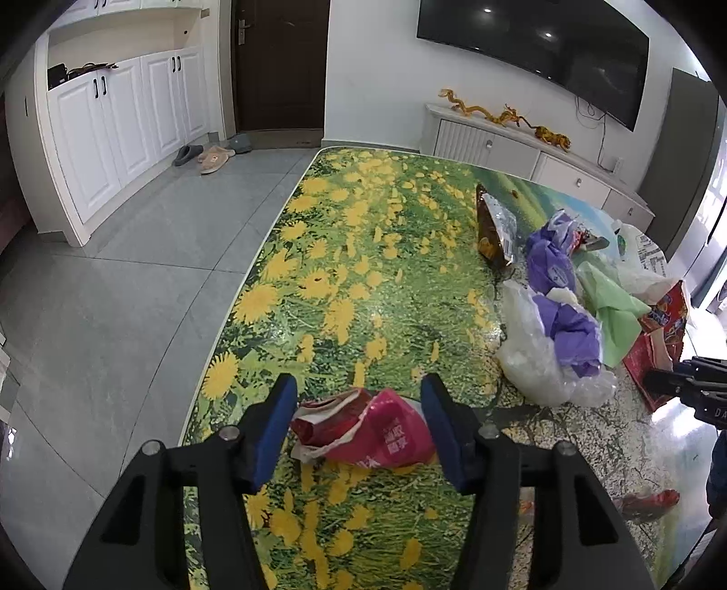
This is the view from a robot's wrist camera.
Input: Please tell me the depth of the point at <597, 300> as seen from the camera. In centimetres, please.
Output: 17.1 centimetres.
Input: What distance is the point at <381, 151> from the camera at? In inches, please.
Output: 15.0 inches.
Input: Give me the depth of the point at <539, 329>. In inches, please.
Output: 5.2 inches.
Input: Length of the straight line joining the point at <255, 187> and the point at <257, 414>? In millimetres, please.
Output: 1418 millimetres.
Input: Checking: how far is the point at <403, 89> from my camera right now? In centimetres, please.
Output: 123.3 centimetres.
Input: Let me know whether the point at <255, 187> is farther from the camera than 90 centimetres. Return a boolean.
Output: True
